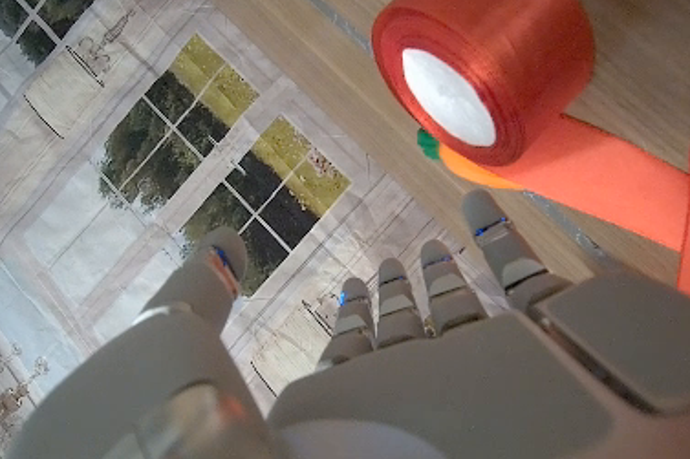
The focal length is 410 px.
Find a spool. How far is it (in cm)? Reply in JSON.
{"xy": [484, 44], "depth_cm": 15.5}
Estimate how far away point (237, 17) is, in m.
0.59
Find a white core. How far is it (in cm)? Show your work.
Location: (443, 90)
Endpoints: (403, 52), (494, 143)
Size in pixels = √((494 - 403)² + (143 - 52)²) = 129 px
Real size ≈ 5.9 cm
Depth = focal length × real size / size in pixels = 410 × 5.9 / 129 = 18.8 cm
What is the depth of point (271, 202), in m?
0.59
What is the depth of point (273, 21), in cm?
46.8
